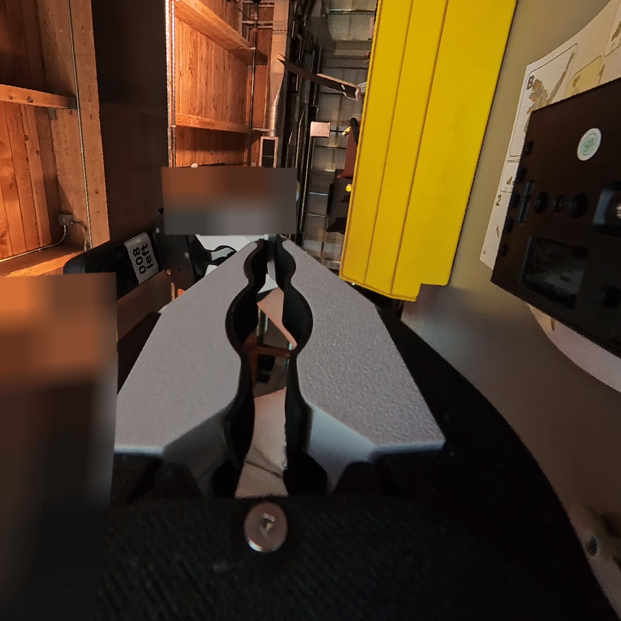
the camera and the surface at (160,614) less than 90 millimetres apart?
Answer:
yes
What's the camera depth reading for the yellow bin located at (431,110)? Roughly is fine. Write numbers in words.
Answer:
three hundred two millimetres
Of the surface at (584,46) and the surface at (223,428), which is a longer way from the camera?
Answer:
the surface at (584,46)
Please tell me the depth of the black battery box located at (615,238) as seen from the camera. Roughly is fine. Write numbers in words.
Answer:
eighty-two millimetres
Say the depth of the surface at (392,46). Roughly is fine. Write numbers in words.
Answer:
two hundred eighty-three millimetres
